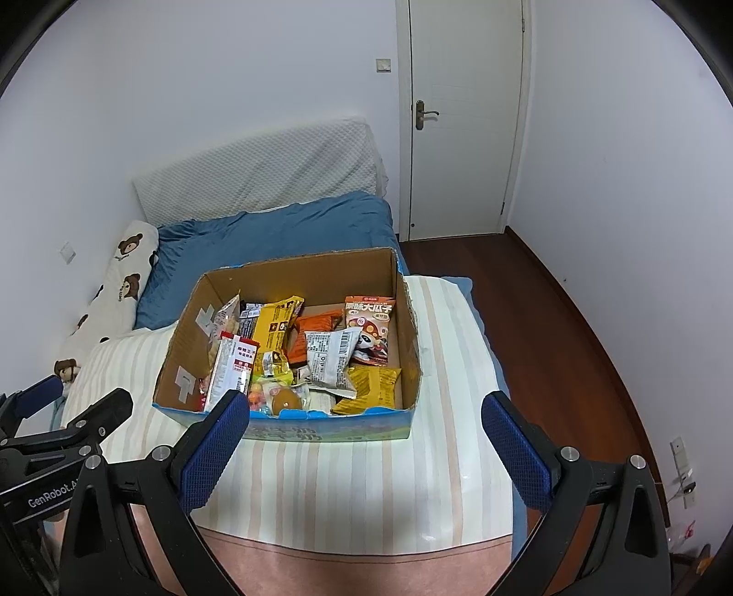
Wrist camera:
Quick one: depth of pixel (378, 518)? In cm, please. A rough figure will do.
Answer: I'd estimate 28 cm.
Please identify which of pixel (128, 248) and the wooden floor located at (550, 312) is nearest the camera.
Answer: Closer: pixel (128, 248)
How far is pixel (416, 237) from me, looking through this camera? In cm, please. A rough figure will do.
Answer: Depth: 248 cm.
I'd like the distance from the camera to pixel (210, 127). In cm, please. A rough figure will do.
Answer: The depth is 136 cm.
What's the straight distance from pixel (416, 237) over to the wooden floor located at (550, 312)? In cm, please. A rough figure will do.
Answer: I get 134 cm.
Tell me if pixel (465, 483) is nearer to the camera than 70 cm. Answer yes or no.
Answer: yes
